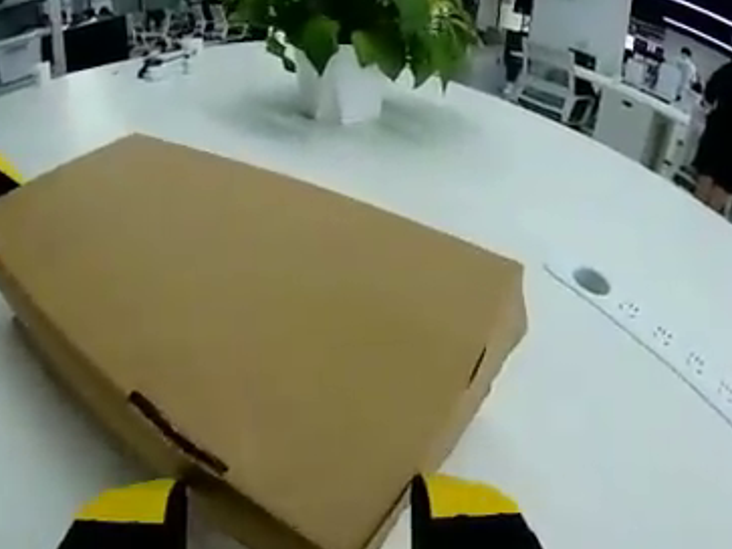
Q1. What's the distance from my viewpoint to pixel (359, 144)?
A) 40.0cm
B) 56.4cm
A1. B) 56.4cm

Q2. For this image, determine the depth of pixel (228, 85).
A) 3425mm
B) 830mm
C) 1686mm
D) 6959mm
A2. B) 830mm

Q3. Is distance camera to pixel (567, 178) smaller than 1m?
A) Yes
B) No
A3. A) Yes

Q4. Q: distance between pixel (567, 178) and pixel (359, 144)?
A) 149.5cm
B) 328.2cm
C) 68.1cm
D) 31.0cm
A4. D) 31.0cm

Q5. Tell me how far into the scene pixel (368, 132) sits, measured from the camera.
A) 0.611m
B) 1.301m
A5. A) 0.611m

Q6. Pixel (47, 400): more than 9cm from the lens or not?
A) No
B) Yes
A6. B) Yes

